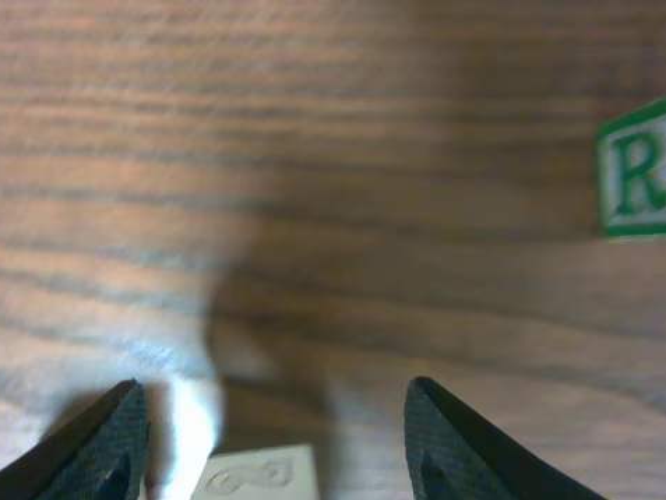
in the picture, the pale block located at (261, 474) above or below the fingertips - below
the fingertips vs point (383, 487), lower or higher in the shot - higher
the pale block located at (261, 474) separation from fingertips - 4 cm
